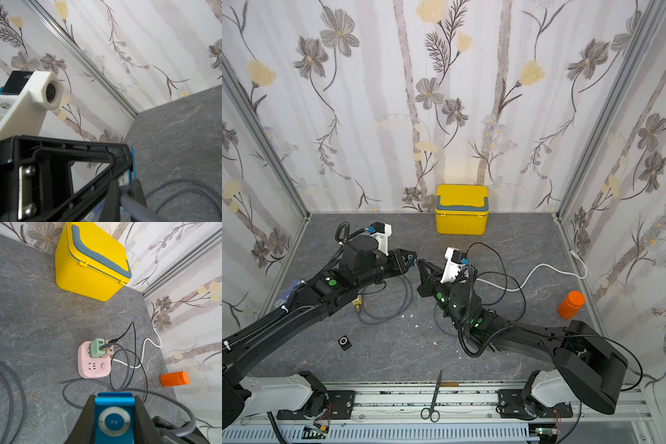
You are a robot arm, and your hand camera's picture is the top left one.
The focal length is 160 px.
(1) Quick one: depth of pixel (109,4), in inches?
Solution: 22.0 inches.
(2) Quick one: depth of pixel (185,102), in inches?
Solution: 22.6 inches.
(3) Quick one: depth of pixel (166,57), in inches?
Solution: 22.9 inches.
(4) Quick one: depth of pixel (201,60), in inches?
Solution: 20.5 inches.
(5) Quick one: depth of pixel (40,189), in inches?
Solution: 4.3 inches.
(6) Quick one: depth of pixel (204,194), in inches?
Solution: 12.7 inches.
